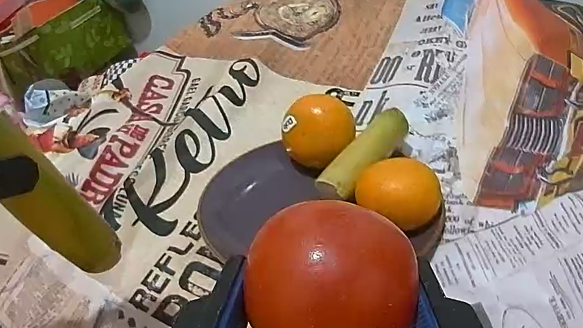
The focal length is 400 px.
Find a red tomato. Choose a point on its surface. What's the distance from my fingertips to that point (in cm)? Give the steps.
Where the fingertips would meet: pixel (326, 280), depth ≈ 12.9 cm
Red tomato: pixel (330, 271), depth ≈ 9.2 cm
Forward = object depth − fingertip depth = 9.2 − 12.9 = -3.7 cm
Right of the fingertips ≈ 0.0 cm
Down from the fingertips ≈ -1.3 cm
Distance = √(forward² + right² + down²) = √((-3.7)² + 0.0² + (-1.3)²) = 3.9 cm
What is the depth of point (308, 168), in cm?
36.7
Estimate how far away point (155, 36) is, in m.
1.579
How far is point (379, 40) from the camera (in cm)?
53.4
